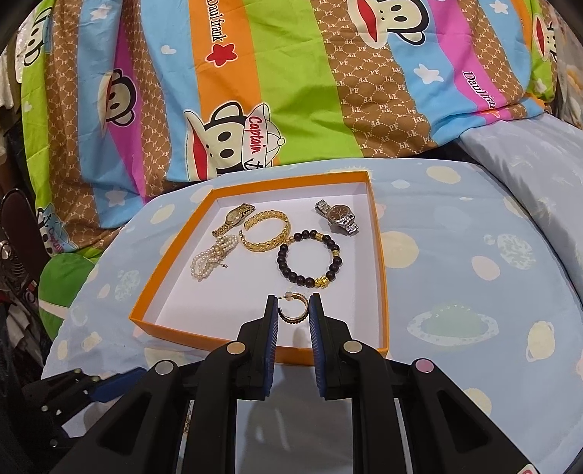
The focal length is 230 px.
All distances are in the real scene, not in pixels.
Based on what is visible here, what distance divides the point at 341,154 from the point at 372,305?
311 mm

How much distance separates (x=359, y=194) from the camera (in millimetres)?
270

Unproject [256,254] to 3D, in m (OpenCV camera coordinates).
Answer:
(-0.035, 0.018, 0.237)

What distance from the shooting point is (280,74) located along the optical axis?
0.390 metres

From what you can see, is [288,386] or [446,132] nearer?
[288,386]

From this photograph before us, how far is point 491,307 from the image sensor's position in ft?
0.421

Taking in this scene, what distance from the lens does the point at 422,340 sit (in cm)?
13.3

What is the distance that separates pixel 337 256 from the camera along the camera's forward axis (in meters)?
0.201

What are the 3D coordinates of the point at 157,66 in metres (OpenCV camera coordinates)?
(-0.314, -0.403, 0.376)

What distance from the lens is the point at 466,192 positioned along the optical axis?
0.769 feet

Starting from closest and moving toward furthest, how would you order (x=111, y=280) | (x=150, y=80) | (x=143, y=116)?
(x=111, y=280) < (x=150, y=80) < (x=143, y=116)

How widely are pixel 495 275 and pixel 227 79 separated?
0.541 meters

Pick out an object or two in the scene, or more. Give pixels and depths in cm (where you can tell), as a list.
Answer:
- orange tray [379, 256]: 16.7 cm
- gold hoop earring [292, 311]

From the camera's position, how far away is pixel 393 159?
327mm

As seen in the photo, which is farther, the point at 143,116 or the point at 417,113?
the point at 143,116

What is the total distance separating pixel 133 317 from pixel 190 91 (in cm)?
45.5

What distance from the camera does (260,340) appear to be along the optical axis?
83 mm

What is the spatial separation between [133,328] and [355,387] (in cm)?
23.6
